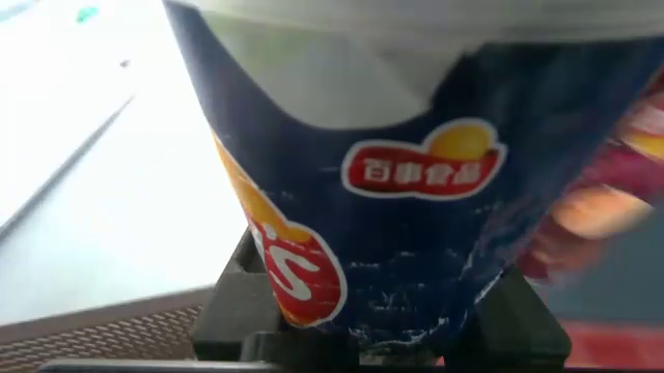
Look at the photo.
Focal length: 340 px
(1) Can you tell how far the point at (589, 207) is from the camera in m?
Solution: 0.202
(2) Determine whether the point at (113, 149) or the point at (587, 300) is closer to the camera.
Solution: point at (587, 300)
(3) Give me the direct distance from the point at (584, 305) to the point at (556, 288). Measure in m.
Solution: 0.024
(4) In three-dimensional space, how far apart are the point at (113, 149) and the point at (598, 232) in m?
Solution: 2.096
(5) How far into the scene is the point at (114, 342), counting from the camera in m?
Solution: 0.330
(6) Which one's nearer, the point at (598, 232) or the point at (584, 305)?
Solution: point at (598, 232)
(7) How far from the point at (589, 207) is the point at (587, 300) in m?
Solution: 0.093
(8) the depth at the point at (556, 288) in m?
Solution: 0.247
